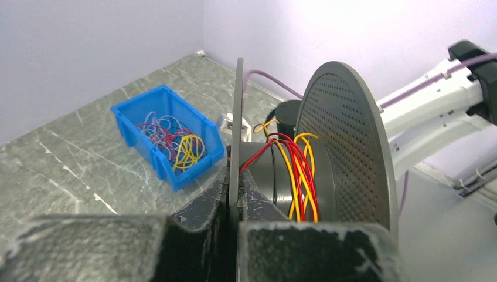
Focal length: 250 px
<question>If the camera had to face away from the blue bin at (159, 100), which way would it rotate, right or left? Answer in JSON.</question>
<answer>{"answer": "right"}</answer>
<question>Is the dark grey perforated spool closer to the image's right edge than to its left edge? Answer in JSON.</question>
<answer>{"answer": "yes"}</answer>
